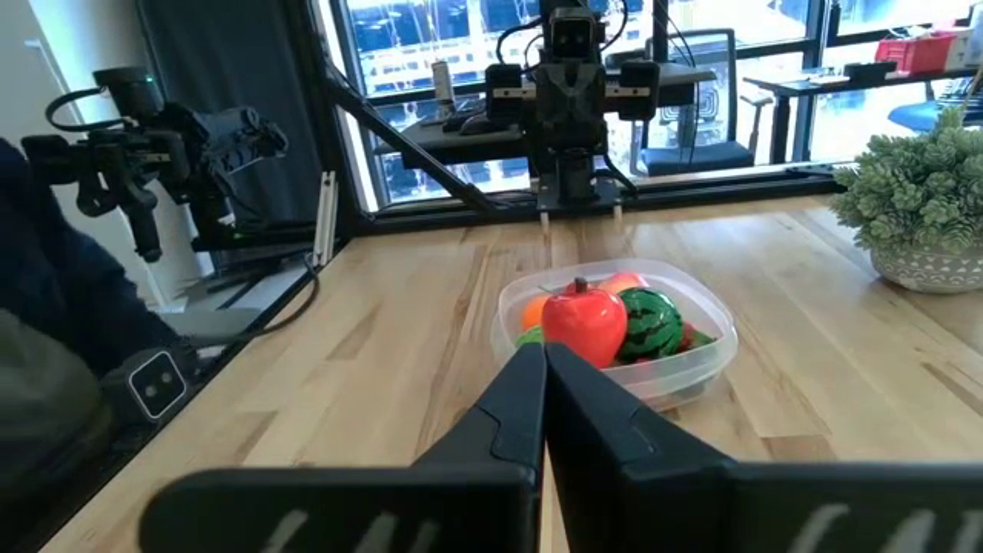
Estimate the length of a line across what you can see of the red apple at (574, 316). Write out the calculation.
Physical size ≈ 5.6 cm
Edges: (546, 302), (622, 339)
Size in pixels = √((622 − 546)² + (339 − 302)²) = 85 px
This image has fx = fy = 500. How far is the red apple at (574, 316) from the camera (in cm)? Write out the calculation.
Distance from the camera = focal length × physical size ÷ size in pixels = 500 × 5.6 ÷ 85 = 32.9 cm
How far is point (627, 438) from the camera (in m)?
0.065
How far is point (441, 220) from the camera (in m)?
0.784
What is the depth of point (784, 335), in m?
0.415
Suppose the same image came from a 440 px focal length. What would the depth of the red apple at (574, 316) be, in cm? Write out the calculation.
Distance from the camera = focal length × physical size ÷ size in pixels = 440 × 5.6 ÷ 85 = 29.0 cm
